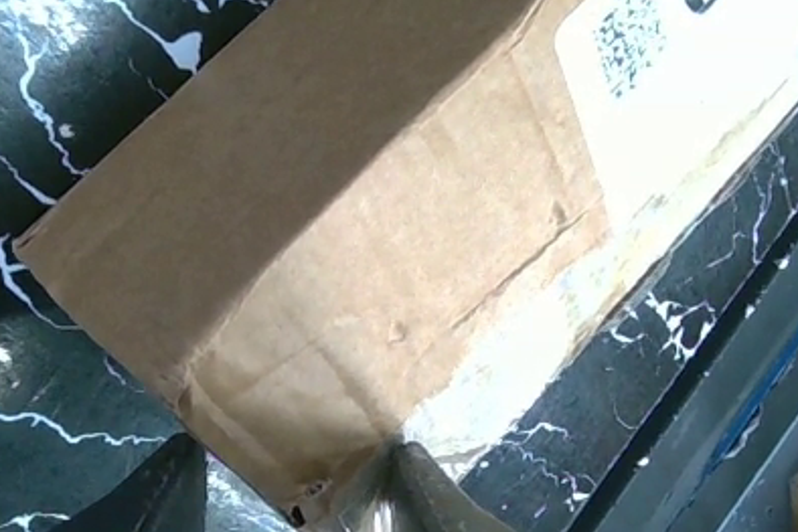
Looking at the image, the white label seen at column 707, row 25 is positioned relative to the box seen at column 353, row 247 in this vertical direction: up.
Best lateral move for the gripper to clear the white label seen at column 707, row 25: left.
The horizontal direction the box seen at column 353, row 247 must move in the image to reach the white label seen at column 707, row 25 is right.
